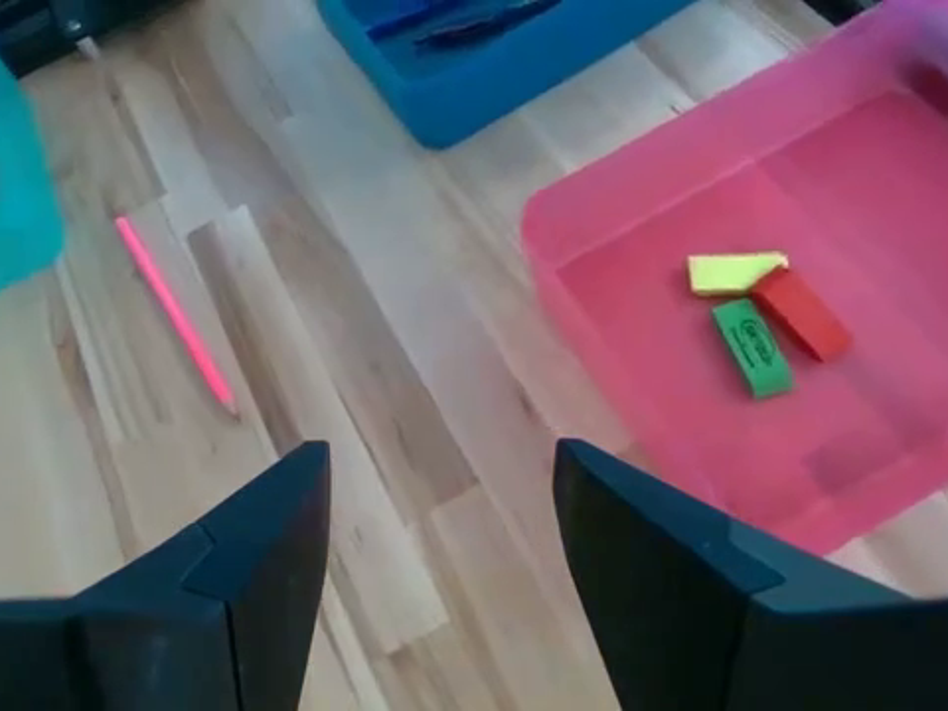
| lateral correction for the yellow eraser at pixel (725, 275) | right |
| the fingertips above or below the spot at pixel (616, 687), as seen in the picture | above |
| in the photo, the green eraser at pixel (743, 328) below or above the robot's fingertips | above |
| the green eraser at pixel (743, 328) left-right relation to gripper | right |
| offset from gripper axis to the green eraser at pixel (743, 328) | right: 16.6 centimetres, down: 4.3 centimetres |
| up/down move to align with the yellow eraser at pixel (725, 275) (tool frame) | down: 2.1 centimetres |
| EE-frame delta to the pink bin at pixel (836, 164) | right: 23.4 centimetres, up: 3.2 centimetres, forward: 26.7 centimetres |
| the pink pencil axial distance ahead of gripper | 26.9 centimetres |
